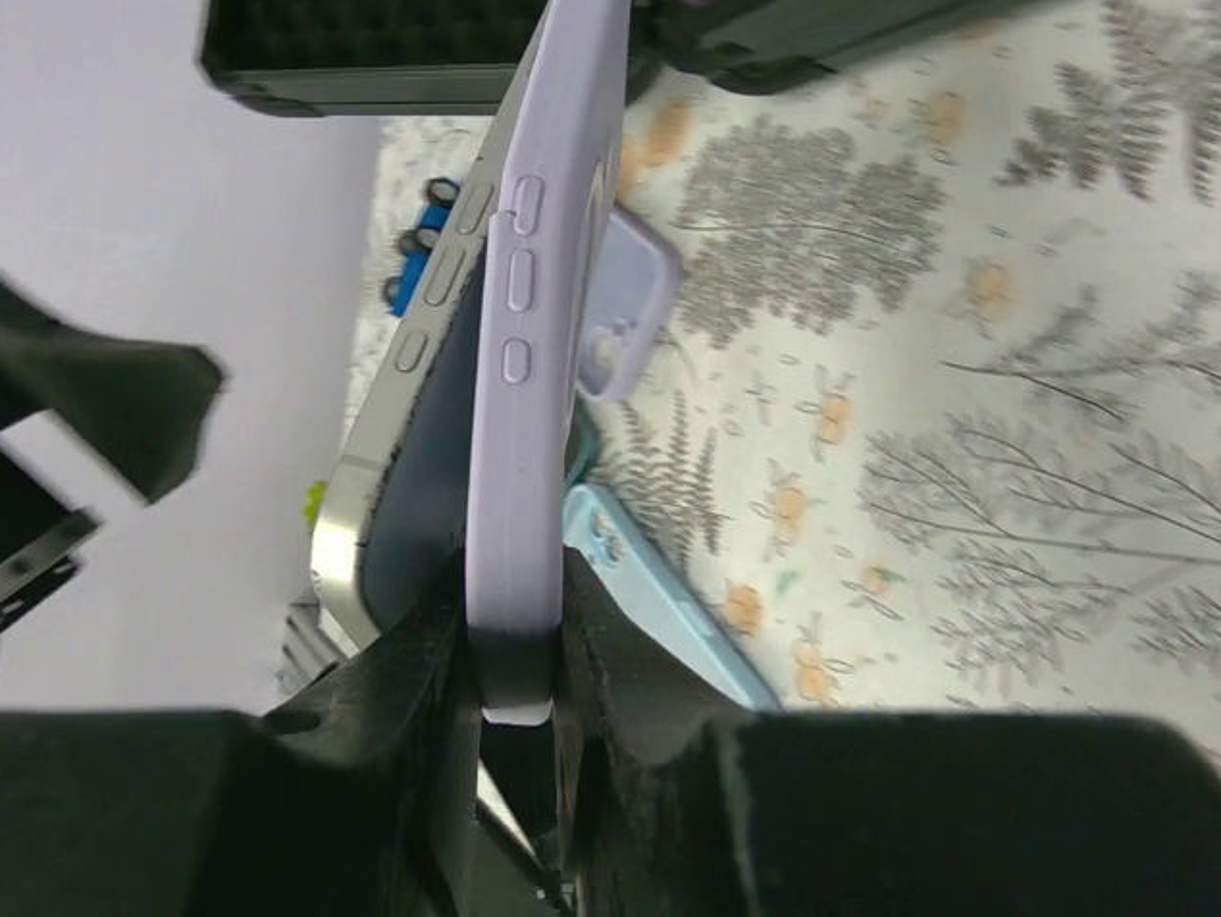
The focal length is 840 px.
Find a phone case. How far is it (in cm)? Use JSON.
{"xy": [545, 234], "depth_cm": 12.3}
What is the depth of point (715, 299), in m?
0.33
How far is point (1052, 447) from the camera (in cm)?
21.5
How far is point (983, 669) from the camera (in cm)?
22.5
